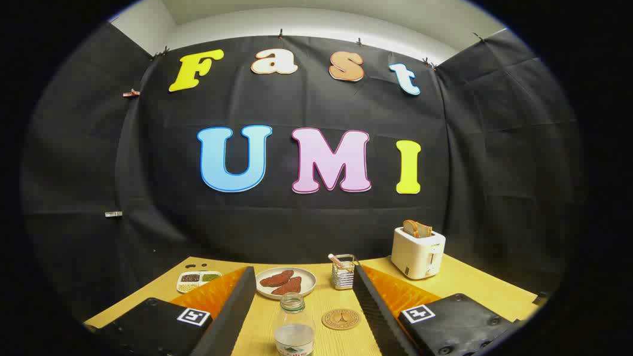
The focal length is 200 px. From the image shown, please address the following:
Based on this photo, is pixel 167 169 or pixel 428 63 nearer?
pixel 167 169

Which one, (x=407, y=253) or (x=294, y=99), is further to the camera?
(x=294, y=99)

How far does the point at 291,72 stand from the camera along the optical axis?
2.673 ft

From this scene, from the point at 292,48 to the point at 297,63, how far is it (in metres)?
0.146

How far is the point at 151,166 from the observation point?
65.3 cm

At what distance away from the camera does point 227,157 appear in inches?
28.46

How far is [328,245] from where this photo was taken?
0.770 metres

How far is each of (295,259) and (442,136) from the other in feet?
3.682

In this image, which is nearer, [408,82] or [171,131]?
[171,131]

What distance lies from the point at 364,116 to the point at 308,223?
60.7 cm

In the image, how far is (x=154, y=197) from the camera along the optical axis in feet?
2.142

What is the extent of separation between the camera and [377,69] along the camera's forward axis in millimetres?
920

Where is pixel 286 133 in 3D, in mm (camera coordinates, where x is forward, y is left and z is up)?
(779, 120, 209)

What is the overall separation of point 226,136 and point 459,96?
1.387m

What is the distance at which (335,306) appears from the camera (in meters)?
0.406

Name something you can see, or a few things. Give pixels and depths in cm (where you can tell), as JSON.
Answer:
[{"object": "cream plate", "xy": [307, 287], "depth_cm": 50.8}, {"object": "cream-white toaster", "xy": [418, 253], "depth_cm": 51.0}, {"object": "tan round coaster", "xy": [341, 319], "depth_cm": 33.9}, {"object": "desk", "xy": [337, 355]}, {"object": "clear bottle", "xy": [294, 331]}]

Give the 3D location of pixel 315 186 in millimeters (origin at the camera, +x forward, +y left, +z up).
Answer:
(777, 6, -41)

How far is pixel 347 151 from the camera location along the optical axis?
2.699 feet
